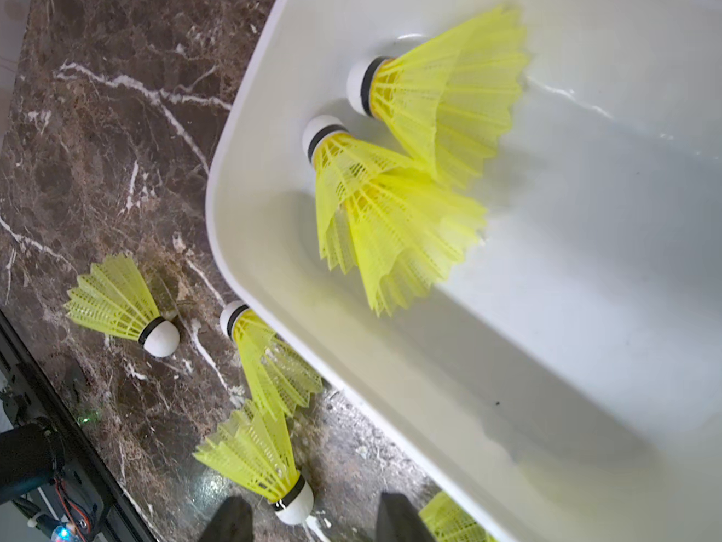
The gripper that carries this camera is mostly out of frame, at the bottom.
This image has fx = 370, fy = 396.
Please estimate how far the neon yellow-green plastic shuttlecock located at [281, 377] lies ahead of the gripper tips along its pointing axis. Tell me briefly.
About 0.109 metres along the axis.
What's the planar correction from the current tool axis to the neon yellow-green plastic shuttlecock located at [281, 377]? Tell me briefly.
Go 0.021 metres left and 0.042 metres down.
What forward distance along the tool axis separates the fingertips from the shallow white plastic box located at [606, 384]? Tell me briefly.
About 0.074 metres.
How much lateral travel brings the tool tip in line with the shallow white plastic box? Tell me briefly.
0.132 metres right, more or less.
